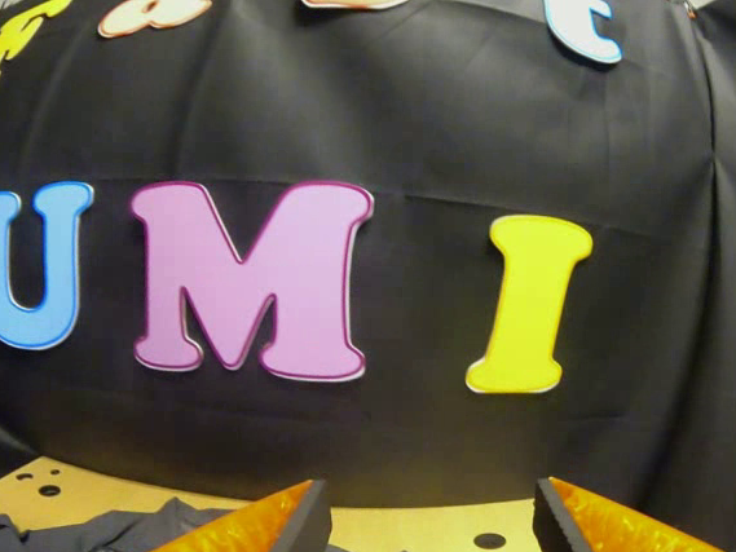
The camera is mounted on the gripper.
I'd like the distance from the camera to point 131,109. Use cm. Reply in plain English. About 56.6 centimeters.
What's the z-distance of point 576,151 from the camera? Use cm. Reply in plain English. Point 576,151 sits about 60.5 centimeters away.
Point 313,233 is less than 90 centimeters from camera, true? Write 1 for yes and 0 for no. 1
